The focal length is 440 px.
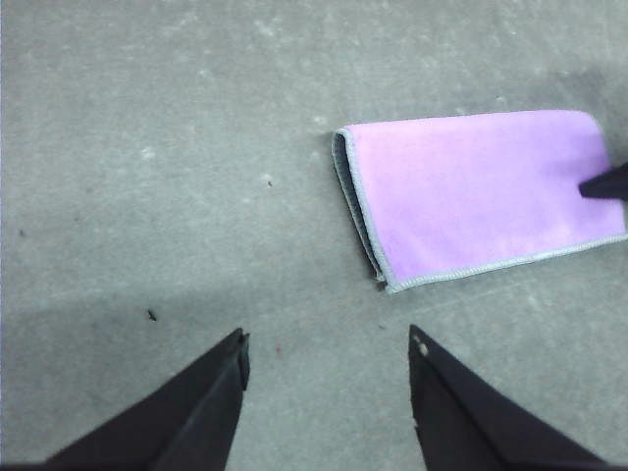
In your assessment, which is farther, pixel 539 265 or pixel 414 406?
pixel 539 265

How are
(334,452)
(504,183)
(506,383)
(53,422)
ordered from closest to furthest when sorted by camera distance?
(53,422) < (334,452) < (506,383) < (504,183)

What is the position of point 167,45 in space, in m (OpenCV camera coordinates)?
(-0.118, -0.140, 0.333)

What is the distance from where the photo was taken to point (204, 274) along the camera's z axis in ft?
0.897

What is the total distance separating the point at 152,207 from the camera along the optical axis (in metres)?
0.282

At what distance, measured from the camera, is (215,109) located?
321mm

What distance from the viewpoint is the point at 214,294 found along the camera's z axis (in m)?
0.270

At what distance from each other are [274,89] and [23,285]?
0.691ft

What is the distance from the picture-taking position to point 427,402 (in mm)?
106

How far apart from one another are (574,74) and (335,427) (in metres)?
0.408

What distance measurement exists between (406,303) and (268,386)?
10.6 cm

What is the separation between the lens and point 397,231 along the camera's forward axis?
307 millimetres

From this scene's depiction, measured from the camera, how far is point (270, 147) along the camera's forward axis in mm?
321

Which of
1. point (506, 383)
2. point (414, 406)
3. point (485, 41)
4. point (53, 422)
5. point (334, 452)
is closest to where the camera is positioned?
point (414, 406)

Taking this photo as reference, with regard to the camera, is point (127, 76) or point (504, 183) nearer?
point (127, 76)

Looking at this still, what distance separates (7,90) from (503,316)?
0.365 m

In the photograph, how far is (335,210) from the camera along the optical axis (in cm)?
31.5

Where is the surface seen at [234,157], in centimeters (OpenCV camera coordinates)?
(-6.4, -5.4, 31.0)

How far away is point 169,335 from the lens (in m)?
0.255

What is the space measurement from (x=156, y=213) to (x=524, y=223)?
0.269 metres

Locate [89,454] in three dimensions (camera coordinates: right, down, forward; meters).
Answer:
(-0.037, 0.034, 0.070)

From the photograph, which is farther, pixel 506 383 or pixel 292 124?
pixel 292 124

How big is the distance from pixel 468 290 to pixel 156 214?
21.8 centimetres
